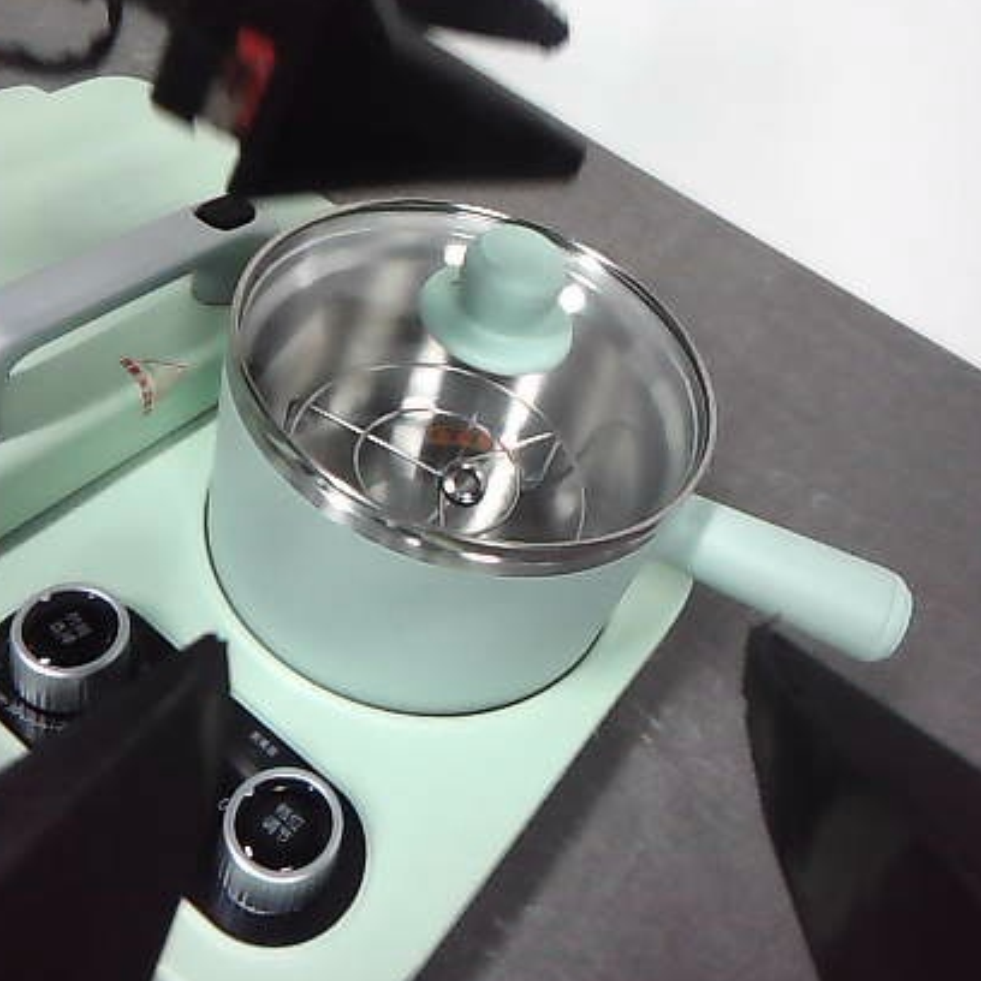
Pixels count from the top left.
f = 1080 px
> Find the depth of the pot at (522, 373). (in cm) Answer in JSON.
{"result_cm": 32.1}
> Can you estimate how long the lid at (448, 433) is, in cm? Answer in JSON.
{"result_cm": 15.2}
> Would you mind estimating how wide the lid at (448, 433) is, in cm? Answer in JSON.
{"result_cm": 10.4}
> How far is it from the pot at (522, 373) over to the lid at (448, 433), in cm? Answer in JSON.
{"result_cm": 8.2}
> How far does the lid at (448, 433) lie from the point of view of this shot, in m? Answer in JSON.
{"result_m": 0.396}
